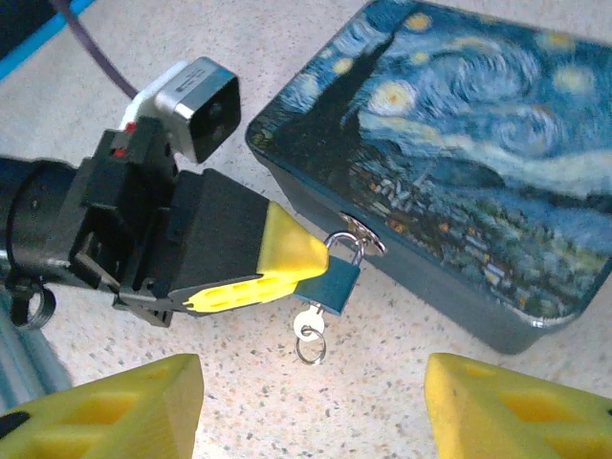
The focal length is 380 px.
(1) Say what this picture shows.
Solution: A black robot gripper with yellow fingertips is at a blue padlock with a key in it, fastened to a dark box whose lid has a swirling starry night painting, on a speckled surface.
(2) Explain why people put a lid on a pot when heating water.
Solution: A lid keeps heat and steam in, so the water boils sooner.
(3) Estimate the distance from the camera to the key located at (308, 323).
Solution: 175 mm.
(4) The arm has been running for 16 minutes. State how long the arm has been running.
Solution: 16 minutes
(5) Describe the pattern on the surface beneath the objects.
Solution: The surface is pale with small brownish and greyish speckles scattered across it.
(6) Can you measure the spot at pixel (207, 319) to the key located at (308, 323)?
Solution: 98 mm.
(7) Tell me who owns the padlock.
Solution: The photo doesn't show who owns the padlock, so I can't tell.
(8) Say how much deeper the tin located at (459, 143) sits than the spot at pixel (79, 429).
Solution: 105 mm.
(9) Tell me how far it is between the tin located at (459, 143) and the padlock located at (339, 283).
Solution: 82 mm.
